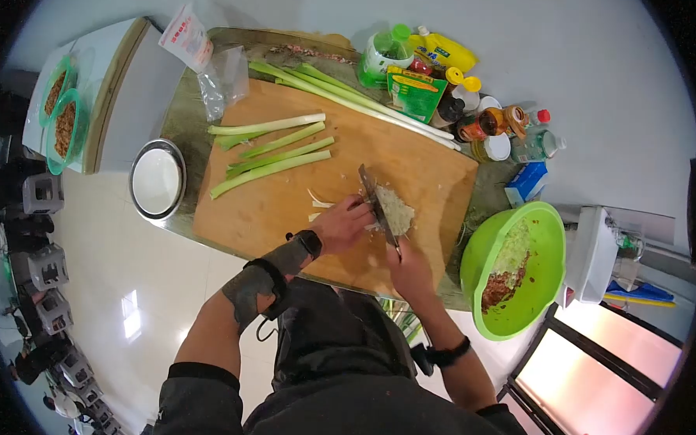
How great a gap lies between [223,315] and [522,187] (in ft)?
2.43

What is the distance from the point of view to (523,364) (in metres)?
1.58

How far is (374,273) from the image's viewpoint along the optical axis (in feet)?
1.89

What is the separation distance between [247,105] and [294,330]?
0.52 metres

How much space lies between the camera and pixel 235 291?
295 millimetres

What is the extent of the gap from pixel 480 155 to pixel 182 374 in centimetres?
74.7

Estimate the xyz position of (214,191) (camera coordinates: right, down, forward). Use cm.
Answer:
(-31.0, -5.8, 49.4)

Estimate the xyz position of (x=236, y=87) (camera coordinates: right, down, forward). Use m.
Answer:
(-0.267, -0.314, 0.475)

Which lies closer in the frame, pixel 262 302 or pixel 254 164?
pixel 262 302

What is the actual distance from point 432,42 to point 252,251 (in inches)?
23.89

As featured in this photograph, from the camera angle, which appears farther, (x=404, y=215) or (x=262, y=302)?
(x=404, y=215)

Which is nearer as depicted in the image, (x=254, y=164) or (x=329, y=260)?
(x=254, y=164)

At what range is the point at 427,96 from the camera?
0.44 m

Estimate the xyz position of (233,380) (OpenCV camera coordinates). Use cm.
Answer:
(-12.6, 18.5, 20.2)

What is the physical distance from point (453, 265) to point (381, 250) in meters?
0.22

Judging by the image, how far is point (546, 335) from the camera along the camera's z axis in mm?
1537

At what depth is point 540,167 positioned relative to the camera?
1.798 feet

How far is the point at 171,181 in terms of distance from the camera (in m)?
0.49

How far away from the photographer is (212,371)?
0.20 meters

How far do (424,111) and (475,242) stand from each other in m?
0.34

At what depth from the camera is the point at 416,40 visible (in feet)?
1.24
